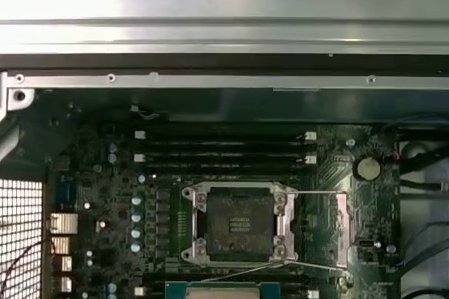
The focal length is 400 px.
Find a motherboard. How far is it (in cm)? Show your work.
Location: (288, 205)
Endpoints: (54, 241), (400, 254)
Size in the image = sqrt((400 - 54)^2 + (254 - 241)^2) = 346 px
Physical size ≈ 29.9 cm
Distance from the camera = focal length * physical size / size in the image = 400 * 29.9 / 346 = 34.6 cm
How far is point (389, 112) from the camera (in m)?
0.313
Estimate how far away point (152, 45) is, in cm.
38.4
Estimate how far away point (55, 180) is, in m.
0.342
